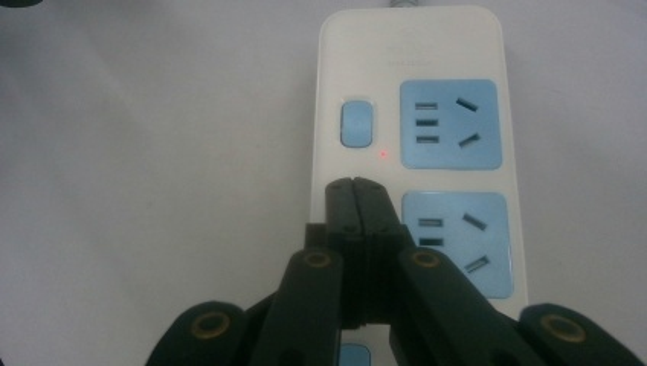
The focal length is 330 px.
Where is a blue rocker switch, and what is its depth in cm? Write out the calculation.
Pixel: (356, 122)
Opposite edges: (357, 101), (357, 147)
Size in pixels = 147 − 101 = 46 px
Actual size ≈ 1.7 cm
Distance = focal length × actual size / size in pixels = 330 × 1.7 / 46 = 12.2 cm
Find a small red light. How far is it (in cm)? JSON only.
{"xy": [383, 154], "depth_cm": 11.6}
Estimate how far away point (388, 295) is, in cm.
7.8
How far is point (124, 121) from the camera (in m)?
0.161
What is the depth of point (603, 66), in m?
0.146
